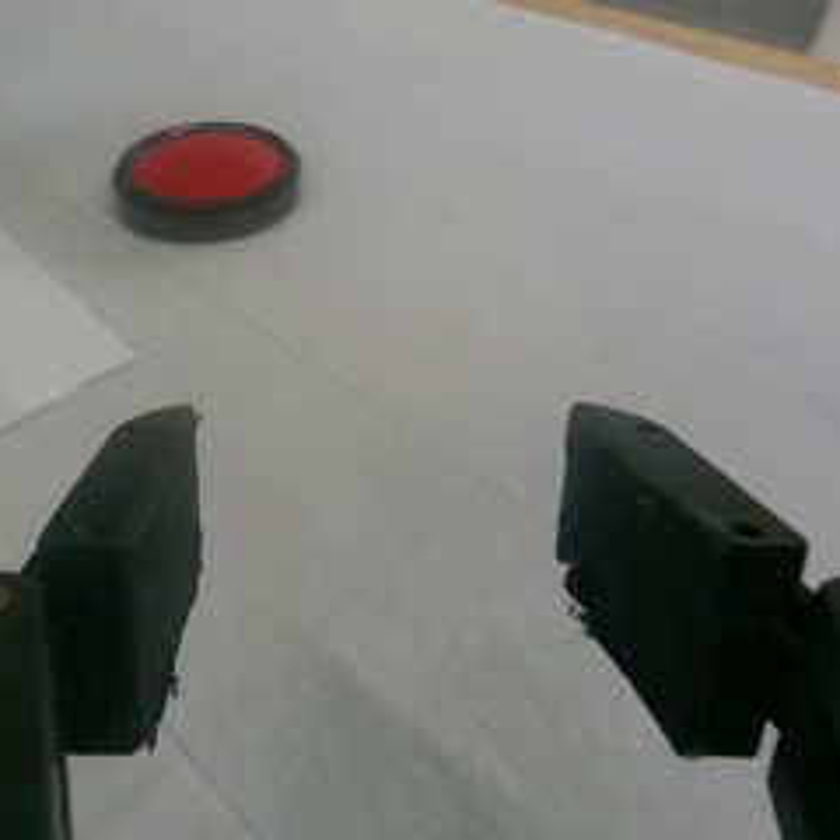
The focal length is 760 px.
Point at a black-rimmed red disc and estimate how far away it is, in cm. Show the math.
Location: (208, 173)
Edges: (117, 182), (295, 182)
Apparent size = 295 - 117 = 178 px
True size: about 6.4 cm
Depth = focal length * true size / apparent size = 760 * 6.4 / 178 = 27.3 cm
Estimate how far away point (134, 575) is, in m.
0.069
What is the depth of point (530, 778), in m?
0.136
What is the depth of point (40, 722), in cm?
5.2
